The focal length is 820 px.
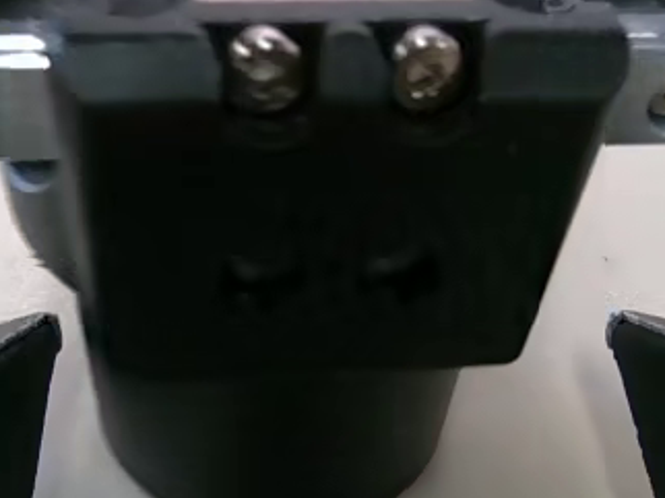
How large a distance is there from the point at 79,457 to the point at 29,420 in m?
0.021

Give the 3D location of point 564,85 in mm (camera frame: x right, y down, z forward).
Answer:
(16, -11, 58)

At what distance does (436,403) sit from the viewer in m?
0.096

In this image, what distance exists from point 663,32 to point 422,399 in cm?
4.5

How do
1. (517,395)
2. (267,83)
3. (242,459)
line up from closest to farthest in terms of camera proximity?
(267,83) < (242,459) < (517,395)

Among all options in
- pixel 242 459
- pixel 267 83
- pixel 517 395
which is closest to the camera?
pixel 267 83

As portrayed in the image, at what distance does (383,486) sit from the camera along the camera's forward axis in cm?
9.9

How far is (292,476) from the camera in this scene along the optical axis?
0.090m

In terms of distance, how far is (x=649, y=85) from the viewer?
6.7 cm

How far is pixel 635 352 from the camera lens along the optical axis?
0.095 m

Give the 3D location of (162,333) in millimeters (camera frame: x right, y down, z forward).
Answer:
(-14, 7, 65)

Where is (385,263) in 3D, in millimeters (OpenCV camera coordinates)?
(4, 1, 62)

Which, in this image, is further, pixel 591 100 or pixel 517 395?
pixel 517 395

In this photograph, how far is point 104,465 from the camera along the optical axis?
0.105m

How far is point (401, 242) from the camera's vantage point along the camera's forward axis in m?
0.062

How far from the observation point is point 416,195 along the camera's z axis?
0.060 meters

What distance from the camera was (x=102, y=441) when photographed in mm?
108

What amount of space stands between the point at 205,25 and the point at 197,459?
0.051 meters

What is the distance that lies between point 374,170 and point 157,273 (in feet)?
0.060

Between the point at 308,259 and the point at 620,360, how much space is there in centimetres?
5.3

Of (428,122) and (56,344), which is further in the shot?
(56,344)

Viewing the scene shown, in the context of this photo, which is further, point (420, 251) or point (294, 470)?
point (294, 470)
